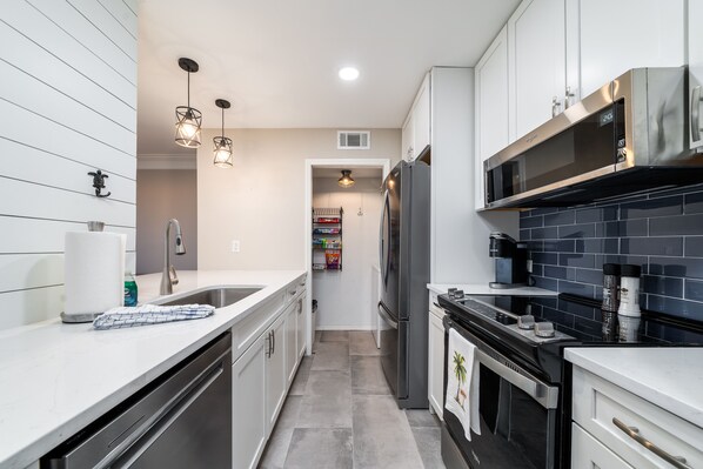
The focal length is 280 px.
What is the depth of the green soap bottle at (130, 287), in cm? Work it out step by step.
Edge pixels: (130, 273), (130, 306)
Real size: about 13.8 cm
Apparent size = 306 - 273 = 33 px
Depth = focal length * real size / apparent size = 280 * 13.8 / 33 = 117.1 cm
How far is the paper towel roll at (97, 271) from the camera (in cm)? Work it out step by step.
Edge pixels: (91, 231), (91, 321)
Real size: about 30.5 cm
Apparent size = 321 - 231 = 90 px
Depth = focal length * real size / apparent size = 280 * 30.5 / 90 = 94.9 cm
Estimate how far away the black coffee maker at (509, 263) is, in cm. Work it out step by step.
Edge pixels: (504, 232), (504, 287)
Real size: about 34.6 cm
Apparent size = 287 - 232 = 55 px
Depth = focal length * real size / apparent size = 280 * 34.6 / 55 = 176.1 cm
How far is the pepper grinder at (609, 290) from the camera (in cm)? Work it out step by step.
Edge pixels: (611, 262), (610, 312)
Real size: about 20.9 cm
Apparent size = sqrt((611 - 610)^2 + (312 - 262)^2) = 50 px
Depth = focal length * real size / apparent size = 280 * 20.9 / 50 = 117.0 cm
